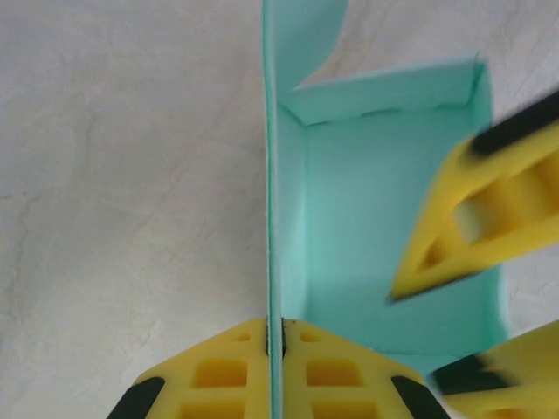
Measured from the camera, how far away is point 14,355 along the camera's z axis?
0.615 feet

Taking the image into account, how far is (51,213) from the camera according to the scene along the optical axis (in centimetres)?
19.8

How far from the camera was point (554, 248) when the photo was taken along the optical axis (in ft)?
0.85

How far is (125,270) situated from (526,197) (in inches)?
7.77

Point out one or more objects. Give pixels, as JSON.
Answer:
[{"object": "mint paper box", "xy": [376, 175]}]

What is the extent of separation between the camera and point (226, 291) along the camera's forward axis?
0.695 feet

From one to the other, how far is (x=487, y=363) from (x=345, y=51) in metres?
0.22

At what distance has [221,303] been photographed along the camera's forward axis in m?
0.21

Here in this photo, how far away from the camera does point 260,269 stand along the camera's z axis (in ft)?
0.71

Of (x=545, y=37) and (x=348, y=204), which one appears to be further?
(x=545, y=37)

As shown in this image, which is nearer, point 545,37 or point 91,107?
point 91,107

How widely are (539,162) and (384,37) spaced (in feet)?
0.72

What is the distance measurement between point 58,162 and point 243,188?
4.35 inches

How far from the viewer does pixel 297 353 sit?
2.77 inches

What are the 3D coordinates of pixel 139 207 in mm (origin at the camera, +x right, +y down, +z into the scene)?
(-82, -2, 207)

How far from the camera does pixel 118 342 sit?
0.649ft

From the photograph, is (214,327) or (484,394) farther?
(214,327)

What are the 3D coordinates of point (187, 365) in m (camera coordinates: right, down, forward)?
(-0.017, 0.030, 0.066)
